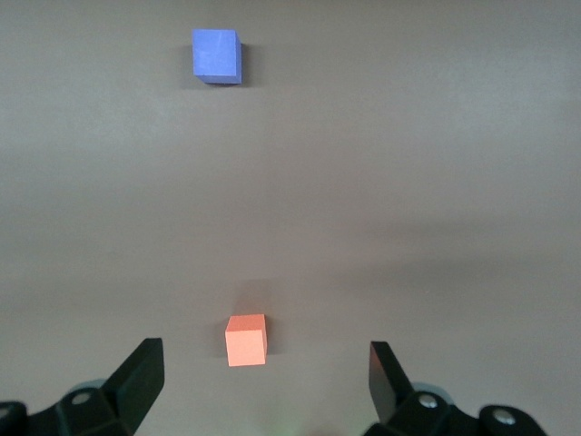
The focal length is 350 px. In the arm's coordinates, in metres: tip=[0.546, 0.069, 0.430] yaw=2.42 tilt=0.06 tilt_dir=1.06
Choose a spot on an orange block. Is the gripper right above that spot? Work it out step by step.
Orange block: pixel (247, 329)
Spot straight below the gripper: (280, 211)
Offset right in the image ≈ -0.059 m
Offset up in the image ≈ -0.190 m
Image right, in the arm's axes = (cos(yaw), sin(yaw)) = (cos(2.42), sin(2.42)) = (-0.751, 0.661)
Image up, in the arm's axes = (-sin(yaw), cos(yaw)) = (-0.661, -0.751)
Move = offset right · image right + offset up · image up = -0.059 · (-0.751, 0.661) + (-0.190) · (-0.661, -0.751) = (0.170, 0.104) m
Goal = tip + move = (0.546, 0.069) + (0.170, 0.104) = (0.716, 0.173) m
Distance to move = √(0.170² + 0.104²) = 0.199 m
Lined up (within 0.02 m)? 0.199 ≥ 0.02, so no
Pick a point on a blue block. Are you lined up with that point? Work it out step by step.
Blue block: pixel (216, 47)
Spot straight below the gripper: (280, 211)
Offset right in the image ≈ -0.082 m
Offset up in the image ≈ 0.240 m
Image right, in the arm's axes = (cos(yaw), sin(yaw)) = (cos(2.42), sin(2.42)) = (-0.751, 0.661)
Image up, in the arm's axes = (-sin(yaw), cos(yaw)) = (-0.661, -0.751)
Move = offset right · image right + offset up · image up = -0.082 · (-0.751, 0.661) + 0.240 · (-0.661, -0.751) = (-0.097, -0.234) m
Goal = tip + move = (0.546, 0.069) + (-0.097, -0.234) = (0.449, -0.165) m
Distance to move = √((-0.097)² + (-0.234)²) = 0.253 m
Lined up (within 0.02 m)? 0.253 ≥ 0.02, so no
